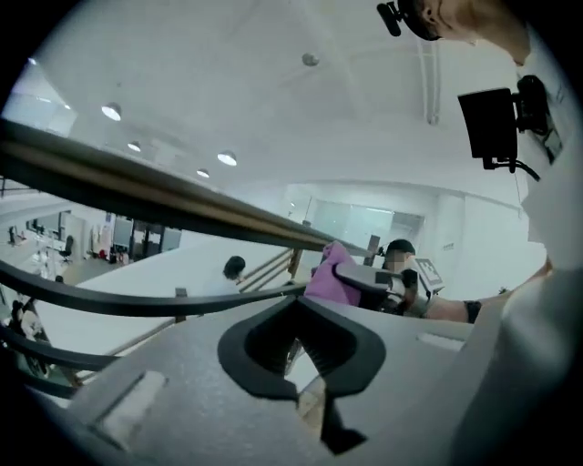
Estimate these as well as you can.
3D dist the handrail at (183, 205) to the surface at (269, 145): 459 centimetres
3D dist the surface at (418, 184) to the surface at (344, 115): 198 centimetres
3D dist the surface at (217, 265) to the surface at (292, 116): 340 centimetres
3D dist the surface at (326, 103) to the surface at (197, 145): 484 centimetres
